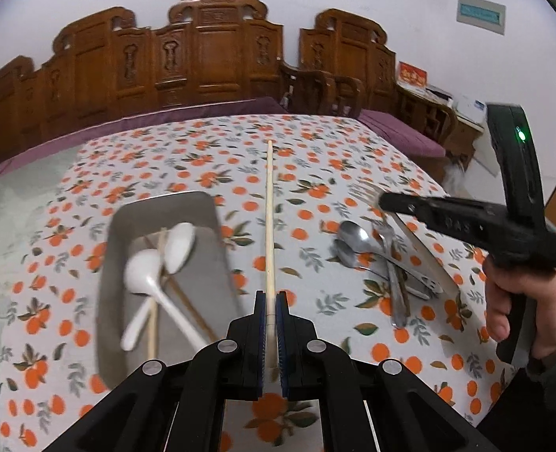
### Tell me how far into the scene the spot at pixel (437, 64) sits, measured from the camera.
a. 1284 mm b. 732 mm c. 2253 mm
a

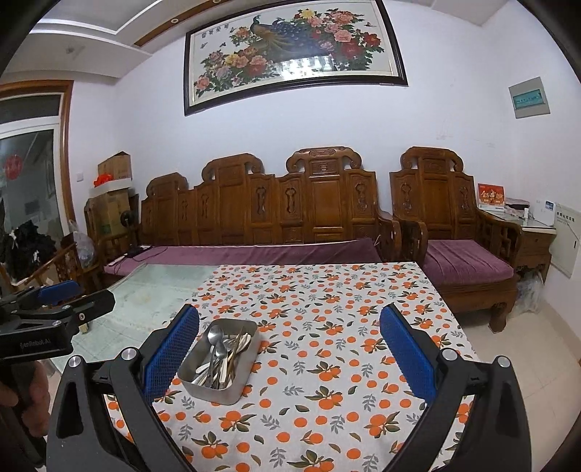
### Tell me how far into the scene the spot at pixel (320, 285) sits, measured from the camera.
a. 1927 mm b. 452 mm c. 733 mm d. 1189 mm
c

